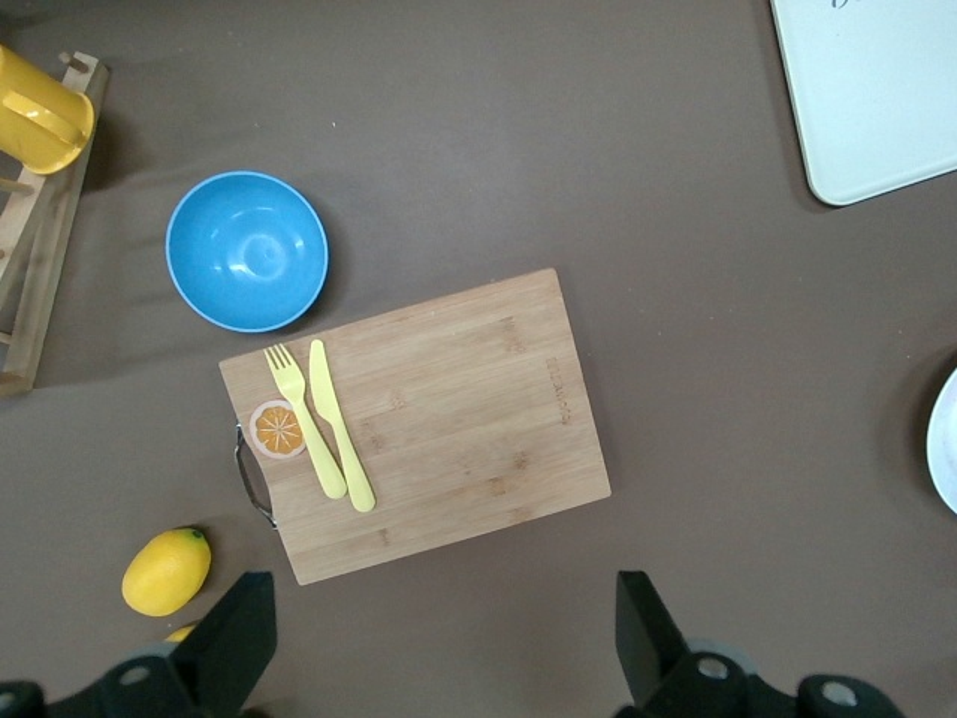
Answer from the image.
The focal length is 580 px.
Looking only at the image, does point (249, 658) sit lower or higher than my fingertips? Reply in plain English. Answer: Point (249, 658) is lower in the image.
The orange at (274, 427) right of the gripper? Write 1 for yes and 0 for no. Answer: 0
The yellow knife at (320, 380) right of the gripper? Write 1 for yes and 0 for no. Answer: 0
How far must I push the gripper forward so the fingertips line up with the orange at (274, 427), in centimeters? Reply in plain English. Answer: Moving straight along its axis, the tool tip reaches the level of the orange at (274, 427) after 38.1cm.
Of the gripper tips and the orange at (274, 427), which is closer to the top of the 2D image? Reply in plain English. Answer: The orange at (274, 427) is nearer the top of the 2D image than the gripper tips.
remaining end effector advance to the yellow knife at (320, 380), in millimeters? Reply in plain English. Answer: Ignoring sideways offset, the yellow knife at (320, 380) is ahead of the fingertips along the gripper's pointing direction by 382mm.
